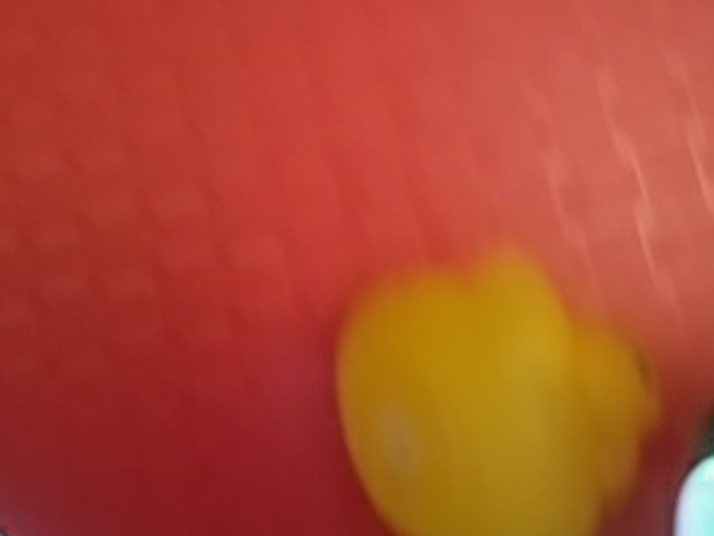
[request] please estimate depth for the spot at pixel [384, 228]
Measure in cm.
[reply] ~11.0 centimeters
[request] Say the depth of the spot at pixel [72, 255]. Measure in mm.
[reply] ~114 millimeters
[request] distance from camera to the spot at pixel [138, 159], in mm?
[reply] ~113 millimeters
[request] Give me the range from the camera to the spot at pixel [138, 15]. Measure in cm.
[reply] ~11.4 centimeters
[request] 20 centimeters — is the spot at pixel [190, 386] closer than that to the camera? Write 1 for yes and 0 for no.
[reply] 1
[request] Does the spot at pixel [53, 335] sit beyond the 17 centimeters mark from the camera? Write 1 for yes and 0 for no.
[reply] 0
